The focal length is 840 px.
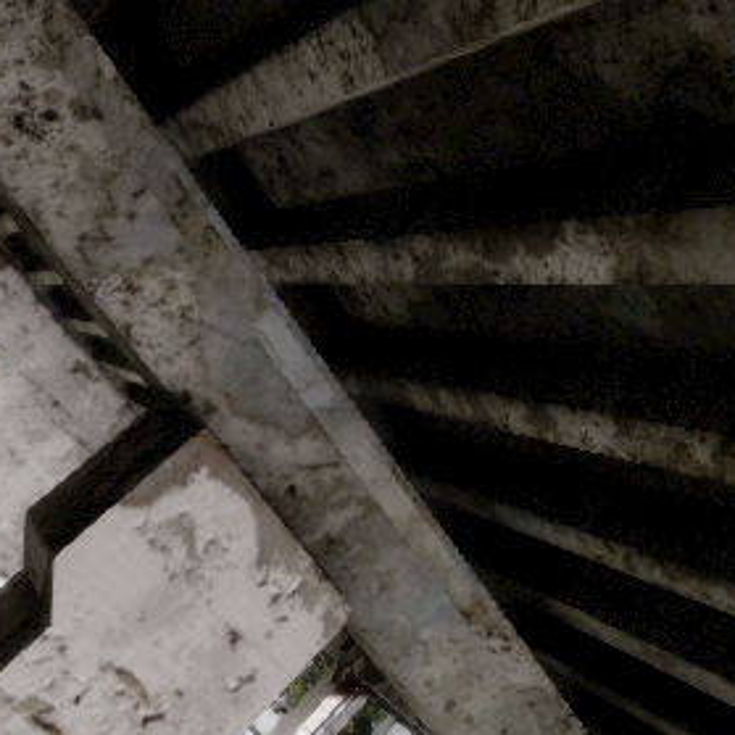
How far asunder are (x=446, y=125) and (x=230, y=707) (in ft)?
6.04

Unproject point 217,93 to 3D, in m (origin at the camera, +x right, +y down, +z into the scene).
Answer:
(-0.41, -0.76, 2.29)

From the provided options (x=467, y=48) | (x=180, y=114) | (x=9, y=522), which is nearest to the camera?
(x=467, y=48)

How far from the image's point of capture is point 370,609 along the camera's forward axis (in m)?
2.98

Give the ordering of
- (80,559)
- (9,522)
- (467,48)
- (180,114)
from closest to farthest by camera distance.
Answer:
1. (467,48)
2. (80,559)
3. (180,114)
4. (9,522)

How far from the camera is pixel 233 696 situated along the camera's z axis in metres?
2.64

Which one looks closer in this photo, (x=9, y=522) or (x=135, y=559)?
(x=135, y=559)

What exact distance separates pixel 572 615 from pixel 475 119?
195cm

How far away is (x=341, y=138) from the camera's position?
2.31 m

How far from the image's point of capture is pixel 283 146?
260 centimetres

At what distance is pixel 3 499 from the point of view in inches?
321

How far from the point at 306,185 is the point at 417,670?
176 cm

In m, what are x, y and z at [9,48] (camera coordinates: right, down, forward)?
(-0.95, -0.85, 2.20)

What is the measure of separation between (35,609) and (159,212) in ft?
3.93

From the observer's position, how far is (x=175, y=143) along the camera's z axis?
2.78m

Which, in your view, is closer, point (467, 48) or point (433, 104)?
point (467, 48)

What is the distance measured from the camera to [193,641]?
2.56m

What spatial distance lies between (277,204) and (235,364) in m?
0.66

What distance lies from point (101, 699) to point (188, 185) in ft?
4.79

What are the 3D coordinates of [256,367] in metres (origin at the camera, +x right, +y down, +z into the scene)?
(-0.34, -0.01, 2.62)

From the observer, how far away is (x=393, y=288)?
2.71 m

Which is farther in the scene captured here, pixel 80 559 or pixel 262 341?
pixel 262 341

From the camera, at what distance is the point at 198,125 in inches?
99.7
